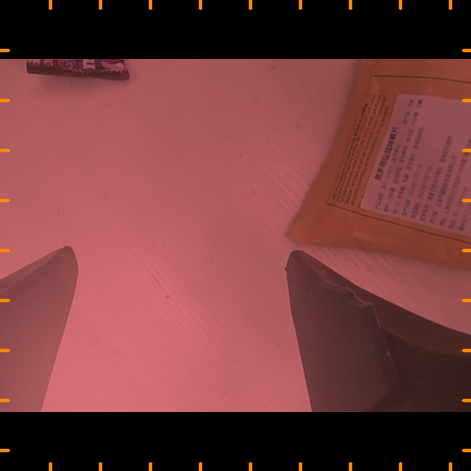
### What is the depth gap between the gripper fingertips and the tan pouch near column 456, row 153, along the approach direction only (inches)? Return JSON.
{"estimate_in": 2.4}

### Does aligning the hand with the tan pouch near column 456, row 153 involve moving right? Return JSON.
{"estimate": true}

